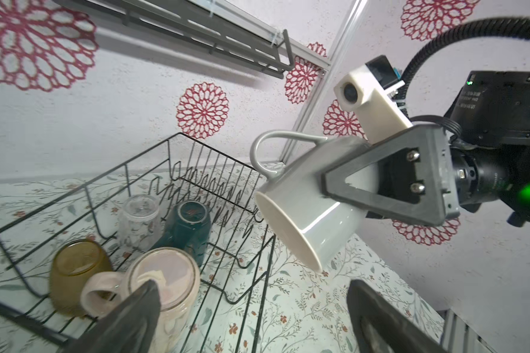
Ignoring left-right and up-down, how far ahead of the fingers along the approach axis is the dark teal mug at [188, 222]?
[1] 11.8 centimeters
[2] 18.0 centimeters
[2]
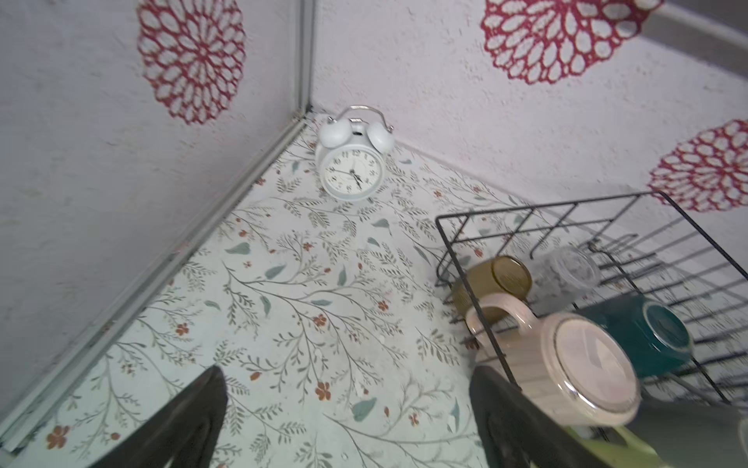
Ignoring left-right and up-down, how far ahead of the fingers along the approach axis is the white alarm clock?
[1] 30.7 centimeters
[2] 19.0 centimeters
[1]
